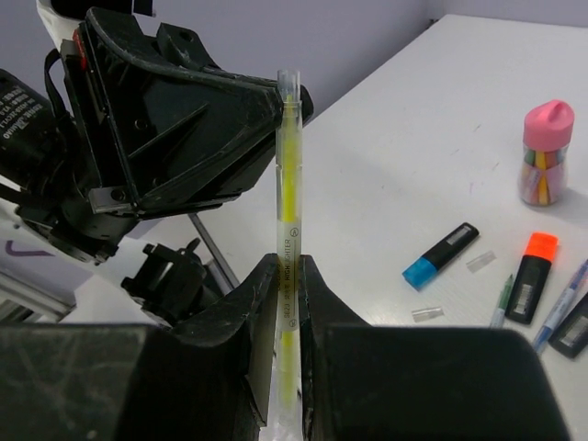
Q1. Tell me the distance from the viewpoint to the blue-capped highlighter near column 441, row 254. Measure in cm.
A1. 43.1 cm

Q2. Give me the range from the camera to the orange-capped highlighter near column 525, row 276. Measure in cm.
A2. 37.6 cm

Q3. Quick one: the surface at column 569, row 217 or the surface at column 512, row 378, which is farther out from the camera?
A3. the surface at column 569, row 217

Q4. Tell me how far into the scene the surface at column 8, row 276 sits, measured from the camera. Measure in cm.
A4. 62.0 cm

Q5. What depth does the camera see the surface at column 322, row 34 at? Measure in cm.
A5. 72.6 cm

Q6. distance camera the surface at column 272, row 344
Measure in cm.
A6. 12.8 cm

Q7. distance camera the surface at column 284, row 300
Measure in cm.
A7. 14.4 cm

